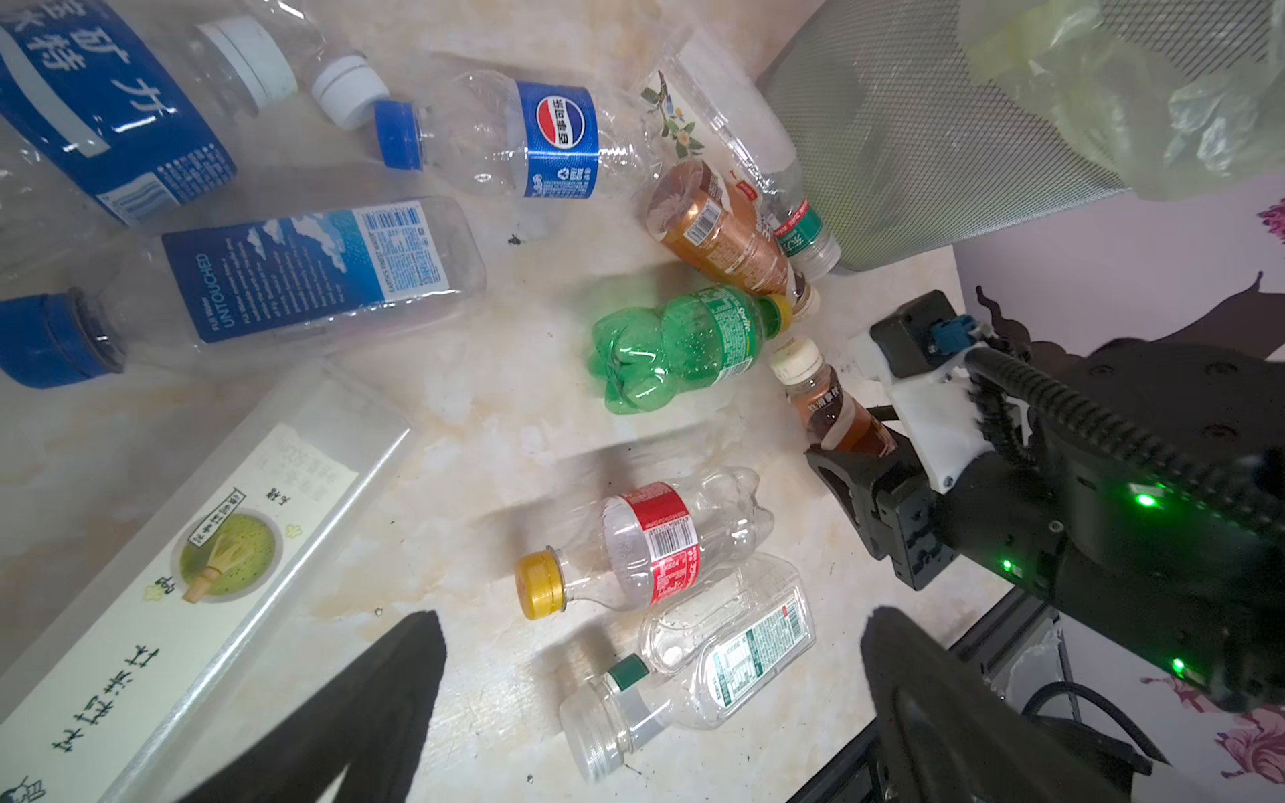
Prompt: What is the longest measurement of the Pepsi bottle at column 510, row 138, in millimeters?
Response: 152

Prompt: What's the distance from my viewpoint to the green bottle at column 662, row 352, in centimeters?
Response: 27.2

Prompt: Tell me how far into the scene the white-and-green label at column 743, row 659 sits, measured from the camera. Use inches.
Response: 10.4

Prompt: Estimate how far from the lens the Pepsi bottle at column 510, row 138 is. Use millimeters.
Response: 243

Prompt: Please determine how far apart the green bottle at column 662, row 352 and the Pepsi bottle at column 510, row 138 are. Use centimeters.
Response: 13.9

